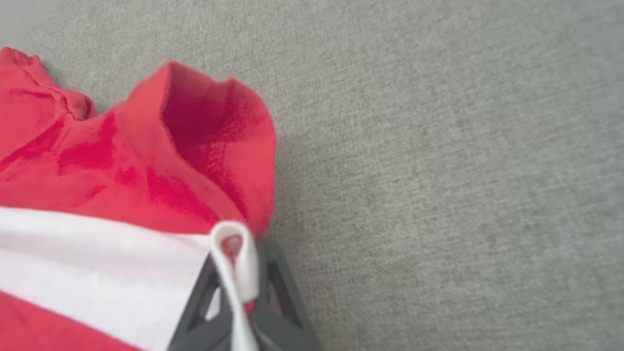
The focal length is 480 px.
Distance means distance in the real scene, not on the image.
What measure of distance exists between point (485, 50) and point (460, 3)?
0.062 ft

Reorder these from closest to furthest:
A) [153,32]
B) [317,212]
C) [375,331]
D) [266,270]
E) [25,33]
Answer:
[266,270] < [375,331] < [317,212] < [153,32] < [25,33]

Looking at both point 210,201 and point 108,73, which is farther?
point 108,73

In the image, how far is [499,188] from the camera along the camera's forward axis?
4.66 inches

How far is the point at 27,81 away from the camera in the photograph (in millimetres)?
215

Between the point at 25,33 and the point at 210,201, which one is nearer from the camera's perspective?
the point at 210,201

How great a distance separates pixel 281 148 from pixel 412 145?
0.131 ft

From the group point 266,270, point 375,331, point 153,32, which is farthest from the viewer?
point 153,32

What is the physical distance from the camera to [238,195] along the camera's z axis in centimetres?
11.4

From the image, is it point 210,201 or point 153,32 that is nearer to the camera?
point 210,201

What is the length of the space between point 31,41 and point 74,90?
0.087 m

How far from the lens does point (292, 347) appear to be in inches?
2.87

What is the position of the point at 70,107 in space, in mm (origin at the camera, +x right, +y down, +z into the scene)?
(-101, -29, 191)

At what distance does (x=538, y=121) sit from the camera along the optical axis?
0.400 feet

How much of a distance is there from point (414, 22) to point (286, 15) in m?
0.050

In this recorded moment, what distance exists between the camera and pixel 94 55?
22.7 centimetres

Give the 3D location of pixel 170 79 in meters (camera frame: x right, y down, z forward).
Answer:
(-0.030, -0.021, 0.101)

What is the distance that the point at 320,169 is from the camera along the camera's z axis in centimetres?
14.1

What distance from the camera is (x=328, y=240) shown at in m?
0.130

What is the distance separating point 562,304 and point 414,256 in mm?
31

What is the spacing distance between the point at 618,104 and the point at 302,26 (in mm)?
96

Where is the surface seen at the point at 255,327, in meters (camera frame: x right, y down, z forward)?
(-0.009, 0.025, 0.078)

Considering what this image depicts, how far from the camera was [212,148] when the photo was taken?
0.119 metres
